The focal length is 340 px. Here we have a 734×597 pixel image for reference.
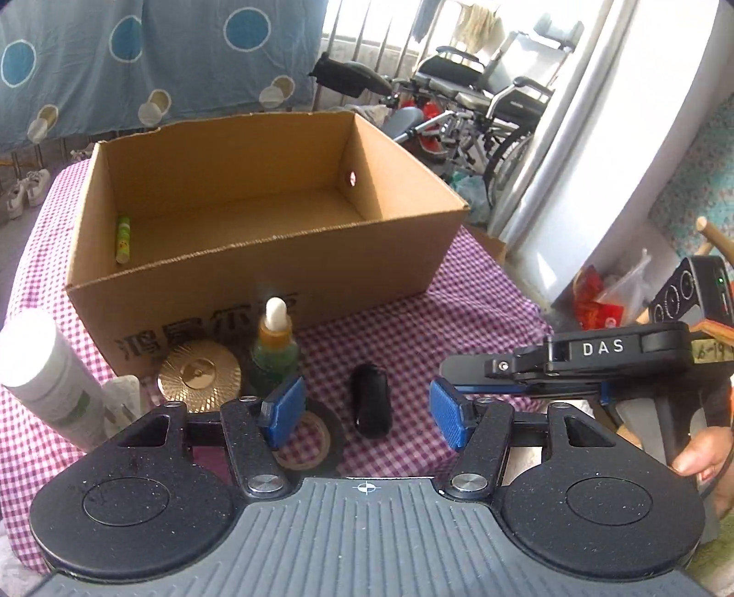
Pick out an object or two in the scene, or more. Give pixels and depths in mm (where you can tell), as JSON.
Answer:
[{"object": "green dropper bottle", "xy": [274, 349], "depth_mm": 187}, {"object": "black cap", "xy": [370, 401], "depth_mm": 225}, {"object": "white bottle", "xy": [51, 368]}, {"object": "green tube", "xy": [123, 239], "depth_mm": 267}, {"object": "gold lid", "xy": [200, 370], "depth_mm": 186}, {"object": "pink checked cloth", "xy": [459, 322], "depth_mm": 323}]

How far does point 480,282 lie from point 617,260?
1116 mm

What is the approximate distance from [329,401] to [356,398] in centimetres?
2.2

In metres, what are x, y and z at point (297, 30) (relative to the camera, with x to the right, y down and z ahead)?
(-0.299, -1.143, 1.094)

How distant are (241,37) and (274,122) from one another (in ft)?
3.914

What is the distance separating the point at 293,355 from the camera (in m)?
0.199

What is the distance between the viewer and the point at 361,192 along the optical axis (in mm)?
384

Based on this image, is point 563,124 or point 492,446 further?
point 563,124

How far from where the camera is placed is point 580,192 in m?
0.906

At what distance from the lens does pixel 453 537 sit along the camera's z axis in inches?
1.87

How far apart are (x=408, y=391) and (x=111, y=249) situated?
0.941 ft

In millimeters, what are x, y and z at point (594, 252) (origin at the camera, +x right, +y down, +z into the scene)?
(727, -162, 927)

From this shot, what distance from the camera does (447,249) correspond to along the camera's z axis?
0.957 feet

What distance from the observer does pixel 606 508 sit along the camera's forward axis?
0.150 feet

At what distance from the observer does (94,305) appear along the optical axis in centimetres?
14.1

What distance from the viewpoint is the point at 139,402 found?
15.9cm

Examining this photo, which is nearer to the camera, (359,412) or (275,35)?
(359,412)

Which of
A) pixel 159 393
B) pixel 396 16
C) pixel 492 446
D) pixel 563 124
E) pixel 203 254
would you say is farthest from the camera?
pixel 396 16
